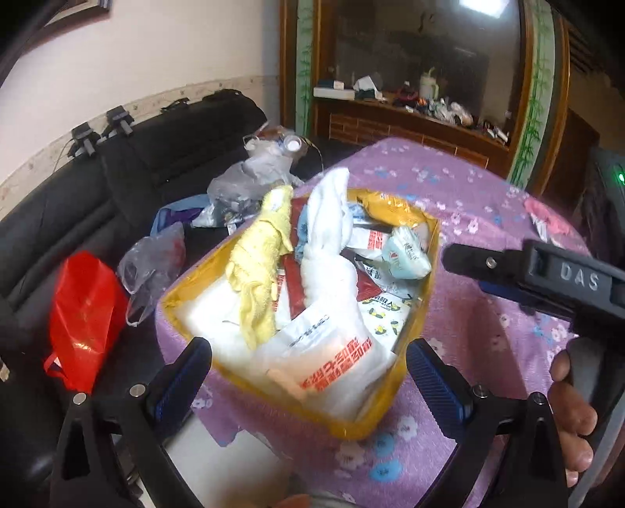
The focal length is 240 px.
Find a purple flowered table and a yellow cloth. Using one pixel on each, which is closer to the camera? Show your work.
Purple flowered table: pixel (488, 313), depth ~ 23.1 cm
Yellow cloth: pixel (262, 265), depth ~ 20.4 cm
Comparison: 20.4 < 23.1
Closer to the camera: yellow cloth
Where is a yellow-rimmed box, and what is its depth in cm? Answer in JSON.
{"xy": [424, 313], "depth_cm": 17.8}
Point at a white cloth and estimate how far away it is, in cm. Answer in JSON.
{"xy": [328, 234], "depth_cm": 18.3}
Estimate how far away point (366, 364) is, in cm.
15.4
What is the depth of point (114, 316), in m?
0.465
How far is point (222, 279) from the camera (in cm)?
23.1
